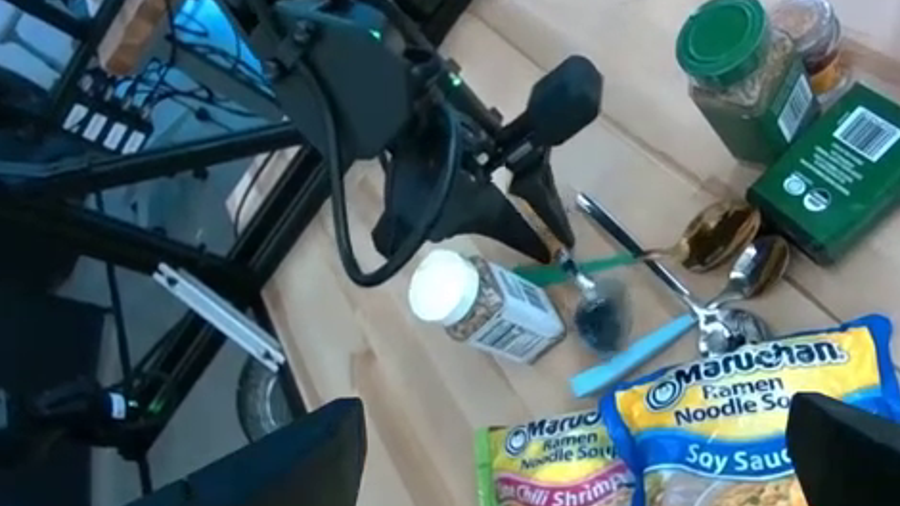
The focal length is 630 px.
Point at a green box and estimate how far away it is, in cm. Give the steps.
Pixel: (856, 163)
Edges: (809, 129), (892, 212)
Size in pixels = √((892 - 809)² + (212 - 129)²) = 117 px
Actual size ≈ 6.1 cm
Distance = focal length · actual size / size in pixels = 630 · 6.1 / 117 = 32.8 cm
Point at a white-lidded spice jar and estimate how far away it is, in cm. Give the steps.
Pixel: (495, 311)
Edges: (469, 344), (506, 270)
Size in pixels = √((506 - 469)² + (344 - 270)²) = 83 px
Actual size ≈ 5.2 cm
Distance = focal length · actual size / size in pixels = 630 · 5.2 / 83 = 39.5 cm
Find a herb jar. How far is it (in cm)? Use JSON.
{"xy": [738, 58], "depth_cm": 28.7}
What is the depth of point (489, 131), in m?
0.394
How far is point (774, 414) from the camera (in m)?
0.291
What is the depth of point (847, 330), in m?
0.308
